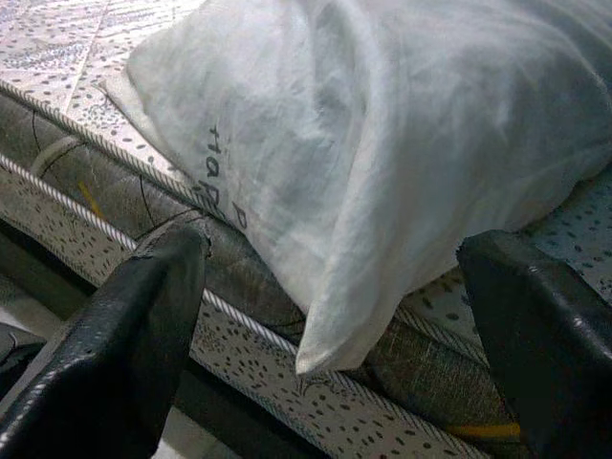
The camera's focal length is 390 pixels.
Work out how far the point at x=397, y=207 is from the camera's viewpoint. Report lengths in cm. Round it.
13 centimeters.
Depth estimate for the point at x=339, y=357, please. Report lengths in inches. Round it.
5 inches.
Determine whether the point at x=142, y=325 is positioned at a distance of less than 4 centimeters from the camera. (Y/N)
N.
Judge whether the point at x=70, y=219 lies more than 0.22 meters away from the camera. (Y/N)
Y.
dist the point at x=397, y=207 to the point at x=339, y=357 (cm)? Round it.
5 centimeters.
